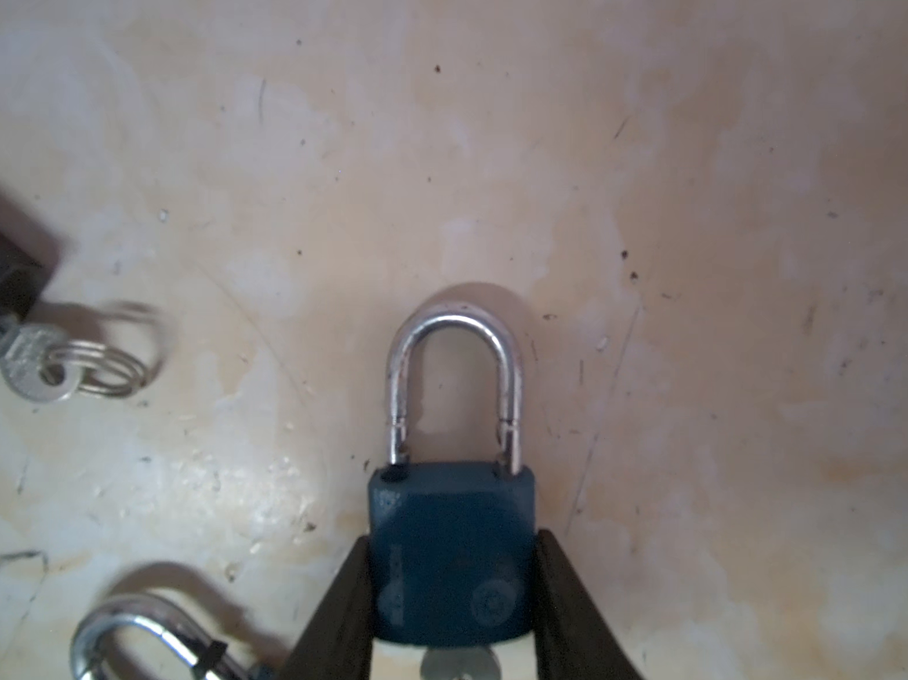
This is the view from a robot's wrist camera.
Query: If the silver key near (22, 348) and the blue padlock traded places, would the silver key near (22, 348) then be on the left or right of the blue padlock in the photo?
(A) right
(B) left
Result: (A) right
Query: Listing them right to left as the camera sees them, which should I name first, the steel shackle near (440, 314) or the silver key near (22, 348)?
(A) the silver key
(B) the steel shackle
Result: (B) the steel shackle
